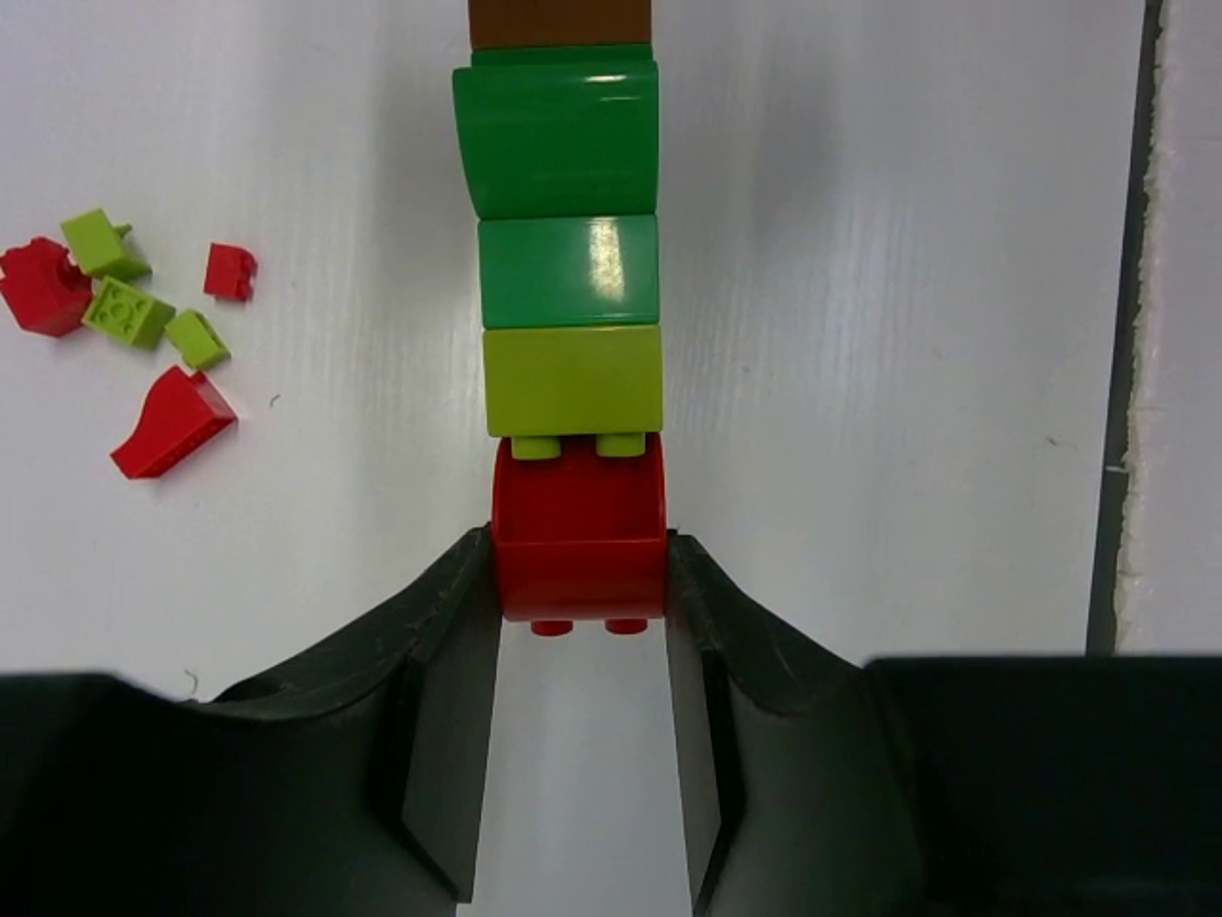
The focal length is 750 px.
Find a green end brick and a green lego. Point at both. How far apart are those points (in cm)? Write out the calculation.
Green end brick: pixel (201, 348), depth: about 22.6 cm
Green lego: pixel (96, 243), depth: about 21.7 cm
Difference across the image: about 3.9 cm
Depth difference = 22.6 - 21.7 = 0.9 cm
Distance = sqrt(difference across the image^2 + depth difference^2) = sqrt(3.9^2 + 0.9^2) = 4.0 cm
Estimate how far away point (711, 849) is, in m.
0.082
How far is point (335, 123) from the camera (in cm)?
23.5
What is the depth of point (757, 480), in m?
0.243
